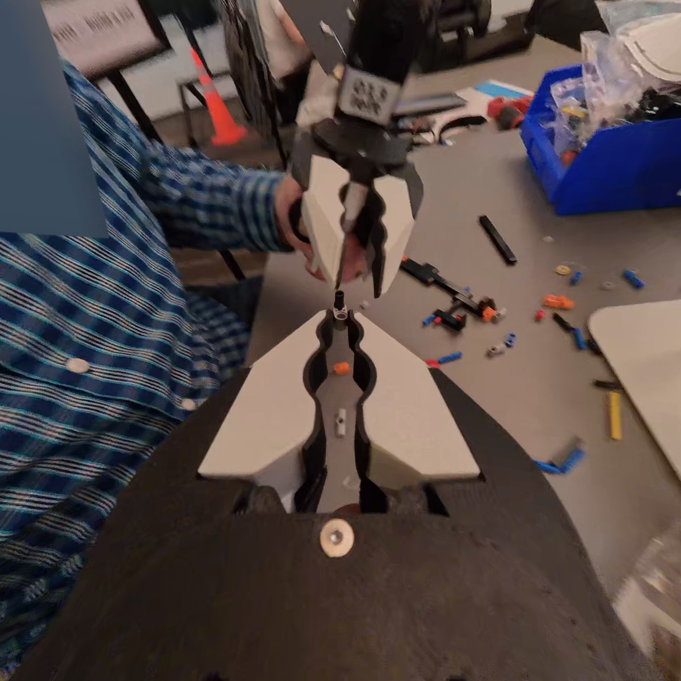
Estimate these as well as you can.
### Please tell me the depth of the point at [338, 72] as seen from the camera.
714 millimetres or so.

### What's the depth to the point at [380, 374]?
Close to 92 millimetres.

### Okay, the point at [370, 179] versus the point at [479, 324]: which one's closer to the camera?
The point at [370, 179] is the nearer one.

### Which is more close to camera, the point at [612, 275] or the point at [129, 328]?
The point at [129, 328] is nearer.

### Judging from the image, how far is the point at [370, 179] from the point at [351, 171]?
I'd say 15 millimetres.

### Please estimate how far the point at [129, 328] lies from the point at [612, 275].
461 millimetres

